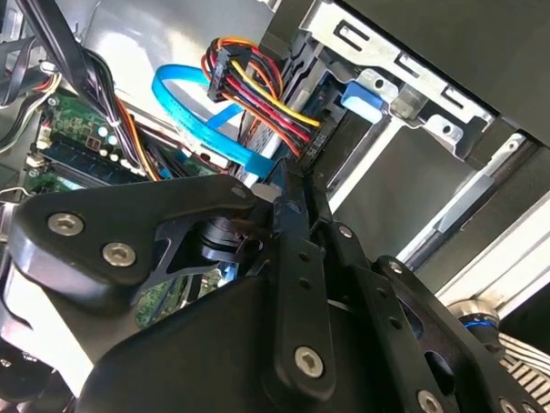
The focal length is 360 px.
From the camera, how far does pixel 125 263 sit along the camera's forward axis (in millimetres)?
72

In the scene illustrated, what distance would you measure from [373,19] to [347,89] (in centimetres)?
3.2

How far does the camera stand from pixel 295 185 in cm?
14.0

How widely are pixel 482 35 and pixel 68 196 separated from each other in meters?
0.13

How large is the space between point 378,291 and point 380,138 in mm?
80

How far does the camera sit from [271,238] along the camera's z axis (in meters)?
0.11

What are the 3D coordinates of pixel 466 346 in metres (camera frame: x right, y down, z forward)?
(0.052, 0.038, 0.097)

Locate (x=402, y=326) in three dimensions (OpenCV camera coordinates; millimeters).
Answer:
(31, 29, 87)

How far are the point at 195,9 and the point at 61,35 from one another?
0.13 metres

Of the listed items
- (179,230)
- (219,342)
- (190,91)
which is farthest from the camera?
(190,91)

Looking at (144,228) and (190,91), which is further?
(190,91)

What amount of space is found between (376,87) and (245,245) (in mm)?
80

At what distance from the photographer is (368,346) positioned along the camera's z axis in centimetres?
8.4

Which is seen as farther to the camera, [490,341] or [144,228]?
[490,341]

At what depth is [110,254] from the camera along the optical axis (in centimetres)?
7.2

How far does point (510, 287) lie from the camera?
0.41 m

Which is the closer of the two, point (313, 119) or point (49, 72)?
point (313, 119)

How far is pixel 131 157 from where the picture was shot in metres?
0.26

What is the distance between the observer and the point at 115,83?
293 millimetres

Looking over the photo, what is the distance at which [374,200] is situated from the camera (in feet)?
0.85

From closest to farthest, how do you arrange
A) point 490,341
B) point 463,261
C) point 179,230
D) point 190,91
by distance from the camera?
point 179,230, point 463,261, point 190,91, point 490,341

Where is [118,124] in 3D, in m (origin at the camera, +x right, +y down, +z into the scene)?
(-0.102, -0.054, 0.232)

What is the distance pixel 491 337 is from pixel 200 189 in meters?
0.42
